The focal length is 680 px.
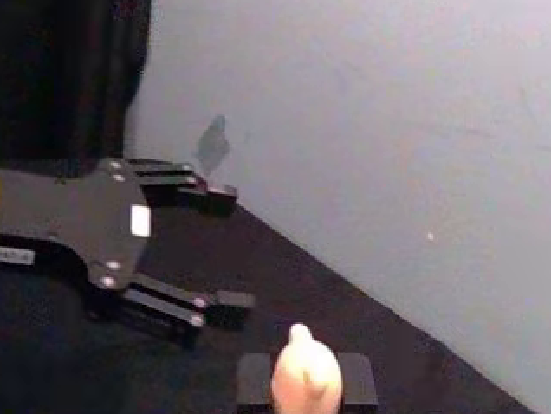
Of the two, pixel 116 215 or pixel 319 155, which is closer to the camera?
pixel 116 215

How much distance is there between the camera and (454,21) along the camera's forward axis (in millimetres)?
513

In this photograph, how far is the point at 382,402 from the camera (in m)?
0.45

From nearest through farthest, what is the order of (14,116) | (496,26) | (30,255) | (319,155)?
(30,255), (496,26), (319,155), (14,116)

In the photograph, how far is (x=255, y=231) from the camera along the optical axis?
2.280 ft

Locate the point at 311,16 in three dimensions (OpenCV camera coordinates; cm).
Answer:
(3.4, -18.3, 64.4)

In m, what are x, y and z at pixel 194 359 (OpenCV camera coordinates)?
(-0.054, 0.102, 0.467)

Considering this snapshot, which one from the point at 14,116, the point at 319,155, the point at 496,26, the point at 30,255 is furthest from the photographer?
the point at 14,116

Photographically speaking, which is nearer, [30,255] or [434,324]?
[30,255]

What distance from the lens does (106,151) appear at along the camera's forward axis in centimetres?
95.7

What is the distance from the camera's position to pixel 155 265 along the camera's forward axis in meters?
0.59

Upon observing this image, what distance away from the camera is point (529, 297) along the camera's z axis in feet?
1.58

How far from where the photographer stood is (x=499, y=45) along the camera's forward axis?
0.48 meters

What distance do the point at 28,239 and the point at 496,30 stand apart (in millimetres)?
355

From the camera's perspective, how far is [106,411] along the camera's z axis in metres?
0.40

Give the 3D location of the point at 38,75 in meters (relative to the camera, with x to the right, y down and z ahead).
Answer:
(-0.324, -0.181, 0.921)

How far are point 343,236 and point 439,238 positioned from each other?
0.11 meters

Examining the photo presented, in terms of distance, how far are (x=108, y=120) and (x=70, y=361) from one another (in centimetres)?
55.5

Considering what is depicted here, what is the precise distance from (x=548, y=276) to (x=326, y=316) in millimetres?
172

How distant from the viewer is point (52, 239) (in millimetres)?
302

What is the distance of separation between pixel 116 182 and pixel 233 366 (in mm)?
179

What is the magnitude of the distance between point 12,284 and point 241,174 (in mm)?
308

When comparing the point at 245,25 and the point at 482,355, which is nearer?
the point at 482,355
